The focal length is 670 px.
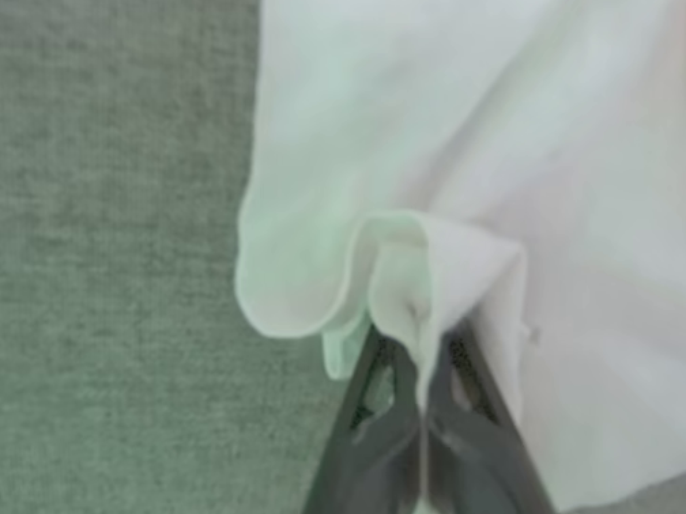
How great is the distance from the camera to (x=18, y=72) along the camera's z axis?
76mm

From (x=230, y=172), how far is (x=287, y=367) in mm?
30

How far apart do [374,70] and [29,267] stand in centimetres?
4.8

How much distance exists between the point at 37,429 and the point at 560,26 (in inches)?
3.43

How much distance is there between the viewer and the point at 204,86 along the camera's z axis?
3.11 inches

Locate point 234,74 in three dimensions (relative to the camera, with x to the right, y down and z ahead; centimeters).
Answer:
(-1.2, -2.2, 7.9)

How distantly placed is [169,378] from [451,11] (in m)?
0.061

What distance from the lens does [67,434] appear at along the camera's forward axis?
9.6 cm

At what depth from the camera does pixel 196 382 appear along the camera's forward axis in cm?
9.6

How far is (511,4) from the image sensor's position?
0.078m

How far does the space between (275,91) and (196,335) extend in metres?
0.034

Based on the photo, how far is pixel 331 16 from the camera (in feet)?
0.249

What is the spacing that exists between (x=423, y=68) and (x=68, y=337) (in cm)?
5.6

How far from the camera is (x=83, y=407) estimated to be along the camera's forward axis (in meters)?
0.095

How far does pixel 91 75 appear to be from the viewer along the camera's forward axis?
0.077 metres

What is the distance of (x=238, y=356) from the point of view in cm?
9.5

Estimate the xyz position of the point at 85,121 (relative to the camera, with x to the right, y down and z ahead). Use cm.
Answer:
(-2.9, -1.6, 7.9)

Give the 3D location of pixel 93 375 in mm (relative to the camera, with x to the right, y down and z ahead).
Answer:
(-32, 15, 93)
